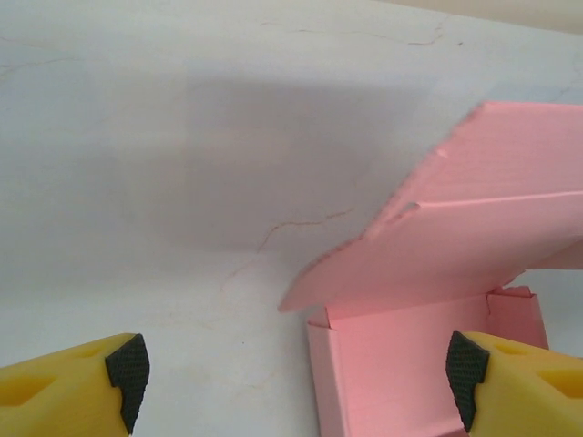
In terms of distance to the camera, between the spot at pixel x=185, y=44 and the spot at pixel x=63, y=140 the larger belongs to the spot at pixel x=185, y=44.
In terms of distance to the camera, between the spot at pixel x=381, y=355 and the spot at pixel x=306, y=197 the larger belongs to the spot at pixel x=306, y=197.
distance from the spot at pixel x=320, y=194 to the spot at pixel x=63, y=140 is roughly 19.9 cm
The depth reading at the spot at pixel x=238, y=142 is 29.9 cm.
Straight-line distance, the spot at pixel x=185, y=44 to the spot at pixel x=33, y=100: 13.4 cm.
